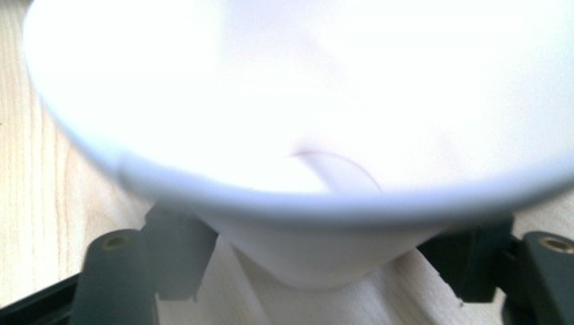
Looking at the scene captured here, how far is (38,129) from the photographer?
0.477 ft

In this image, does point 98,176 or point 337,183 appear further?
point 98,176

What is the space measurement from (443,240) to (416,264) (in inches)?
1.14

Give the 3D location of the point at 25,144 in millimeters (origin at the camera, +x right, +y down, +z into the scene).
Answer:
(-125, -9, 140)

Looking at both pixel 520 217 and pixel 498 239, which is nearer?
pixel 498 239

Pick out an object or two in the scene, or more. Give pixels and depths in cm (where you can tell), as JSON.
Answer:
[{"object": "white paper cup", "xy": [298, 129]}, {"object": "pale wooden table", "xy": [27, 203], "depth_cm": 12.2}]

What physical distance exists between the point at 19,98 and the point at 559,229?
0.259m

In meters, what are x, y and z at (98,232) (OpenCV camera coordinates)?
(-0.073, 0.027, 0.114)

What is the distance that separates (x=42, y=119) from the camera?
0.149 m

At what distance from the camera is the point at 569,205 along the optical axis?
0.376ft

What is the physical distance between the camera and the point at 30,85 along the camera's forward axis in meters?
0.160

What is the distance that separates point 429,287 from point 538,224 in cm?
4.6

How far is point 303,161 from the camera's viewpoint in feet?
0.346

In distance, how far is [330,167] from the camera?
10.3 centimetres

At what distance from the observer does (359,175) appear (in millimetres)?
100

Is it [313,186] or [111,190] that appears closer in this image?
[313,186]

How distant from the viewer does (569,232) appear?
109 mm
